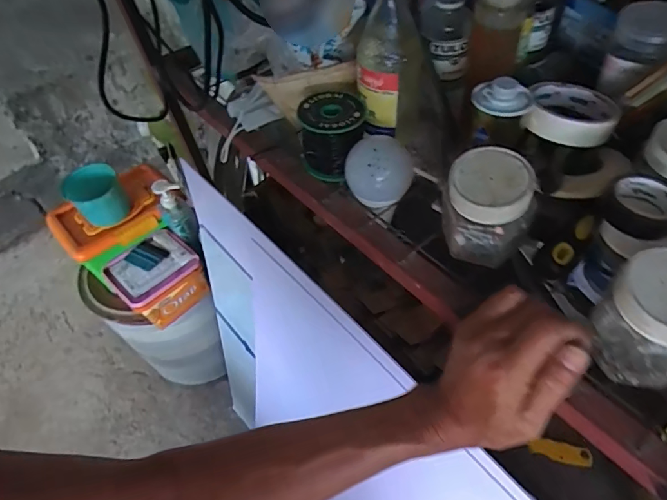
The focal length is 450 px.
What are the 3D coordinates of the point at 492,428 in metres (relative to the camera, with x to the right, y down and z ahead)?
(0.112, 0.125, 0.306)

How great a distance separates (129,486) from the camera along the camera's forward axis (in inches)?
13.10

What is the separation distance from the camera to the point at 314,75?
1.607 ft

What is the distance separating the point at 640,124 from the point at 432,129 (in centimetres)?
21.0

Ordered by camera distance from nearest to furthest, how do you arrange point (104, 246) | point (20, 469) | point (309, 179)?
point (20, 469) → point (309, 179) → point (104, 246)

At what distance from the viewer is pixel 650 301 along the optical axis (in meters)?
0.27

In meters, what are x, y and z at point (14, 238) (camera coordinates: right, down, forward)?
(-1.289, -0.046, 1.948)

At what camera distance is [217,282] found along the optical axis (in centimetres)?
112.2

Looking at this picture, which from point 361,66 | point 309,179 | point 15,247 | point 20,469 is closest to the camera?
point 20,469

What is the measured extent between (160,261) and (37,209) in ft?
3.59

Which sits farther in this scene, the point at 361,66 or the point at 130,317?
the point at 130,317

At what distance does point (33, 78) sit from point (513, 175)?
6.529 ft

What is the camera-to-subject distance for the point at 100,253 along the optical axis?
44.06 inches

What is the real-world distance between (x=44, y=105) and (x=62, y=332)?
33.58 inches

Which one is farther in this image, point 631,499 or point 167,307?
point 167,307

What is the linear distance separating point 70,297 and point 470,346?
1.82 metres

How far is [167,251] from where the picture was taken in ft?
3.73

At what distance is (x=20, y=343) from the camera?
1.75 meters

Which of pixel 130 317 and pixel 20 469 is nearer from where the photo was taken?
pixel 20 469

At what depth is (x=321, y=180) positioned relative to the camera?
48.9 cm

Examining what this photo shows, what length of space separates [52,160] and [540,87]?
1877mm

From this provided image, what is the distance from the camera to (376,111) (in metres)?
0.46

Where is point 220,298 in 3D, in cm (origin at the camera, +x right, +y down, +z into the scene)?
(-27.9, 12.0, 114.8)
